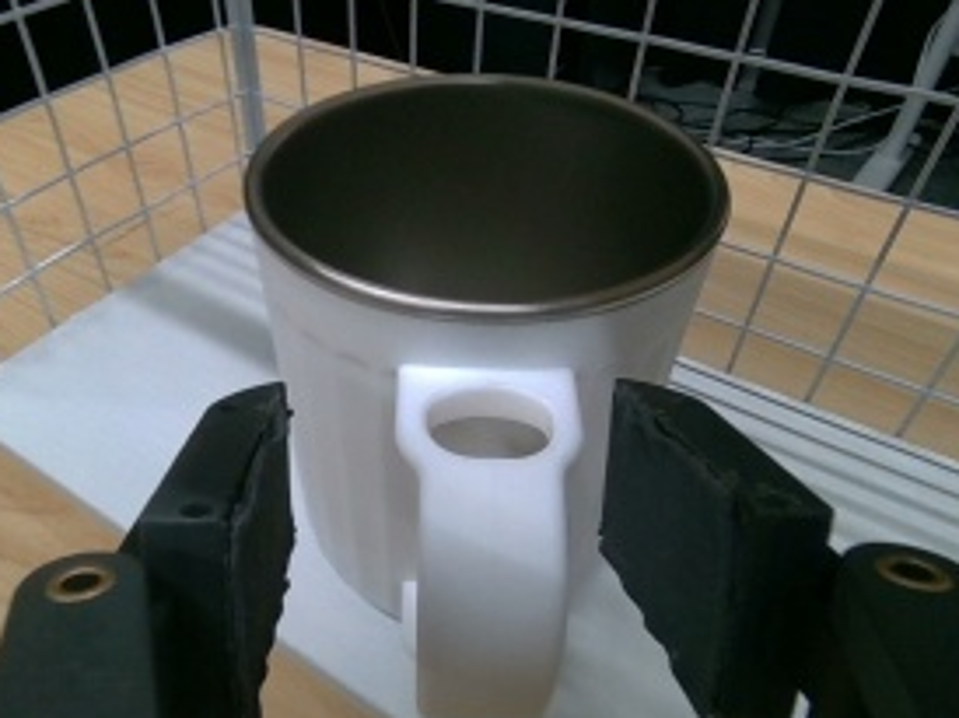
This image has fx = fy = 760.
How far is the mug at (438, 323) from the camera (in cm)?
17.9
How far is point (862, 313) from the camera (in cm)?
28.7
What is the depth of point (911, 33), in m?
1.70
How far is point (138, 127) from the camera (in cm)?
41.0
